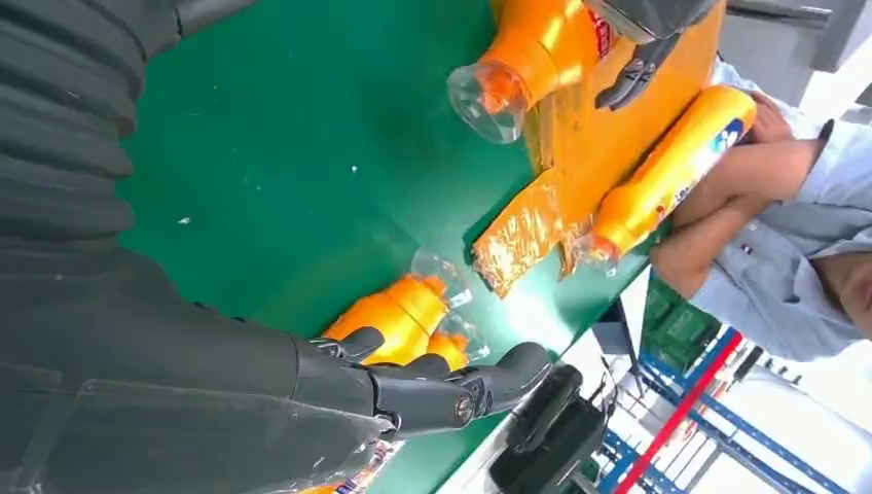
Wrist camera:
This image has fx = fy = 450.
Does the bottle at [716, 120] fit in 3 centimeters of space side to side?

no

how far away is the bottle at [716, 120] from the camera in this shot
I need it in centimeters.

52.4

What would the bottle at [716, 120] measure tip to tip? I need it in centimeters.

28.2

